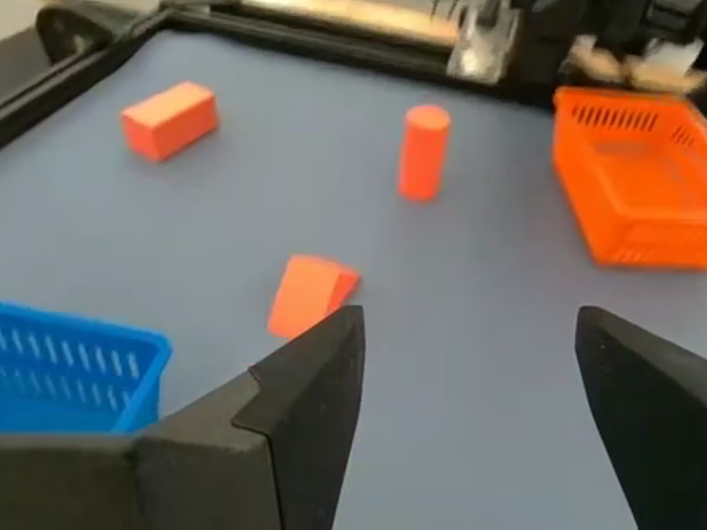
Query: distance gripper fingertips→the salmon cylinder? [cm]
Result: 25.4
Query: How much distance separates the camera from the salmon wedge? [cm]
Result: 28.1
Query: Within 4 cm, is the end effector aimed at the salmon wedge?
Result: no
